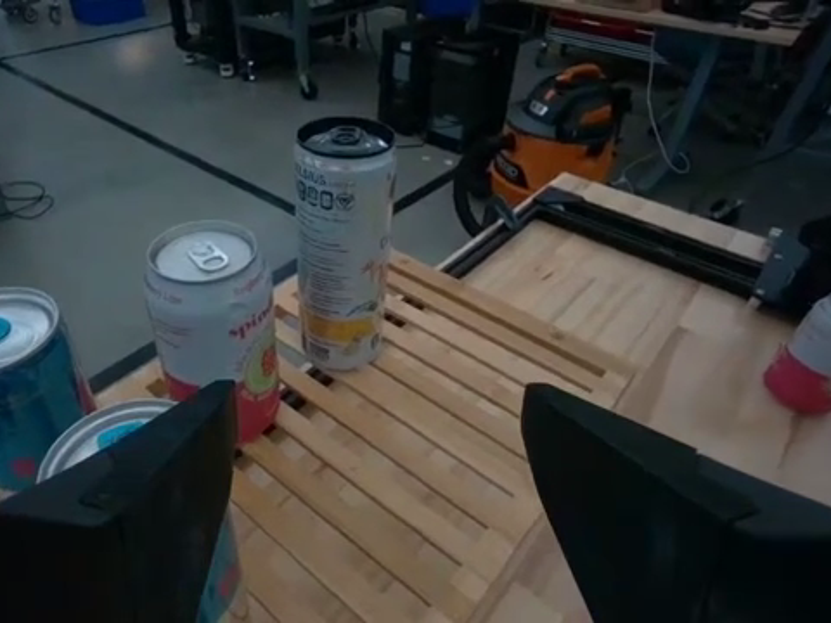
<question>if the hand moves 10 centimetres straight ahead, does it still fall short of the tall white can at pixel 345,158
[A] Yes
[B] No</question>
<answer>[A] Yes</answer>
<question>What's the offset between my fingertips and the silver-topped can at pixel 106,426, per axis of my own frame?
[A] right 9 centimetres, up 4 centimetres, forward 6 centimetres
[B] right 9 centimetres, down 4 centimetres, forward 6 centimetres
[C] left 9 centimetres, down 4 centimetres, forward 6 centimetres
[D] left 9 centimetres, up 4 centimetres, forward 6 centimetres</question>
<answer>[C] left 9 centimetres, down 4 centimetres, forward 6 centimetres</answer>
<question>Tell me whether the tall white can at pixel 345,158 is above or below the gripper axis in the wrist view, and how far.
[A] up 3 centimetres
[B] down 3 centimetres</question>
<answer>[A] up 3 centimetres</answer>
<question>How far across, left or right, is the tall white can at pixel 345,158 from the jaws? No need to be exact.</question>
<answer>Left 1 centimetre</answer>
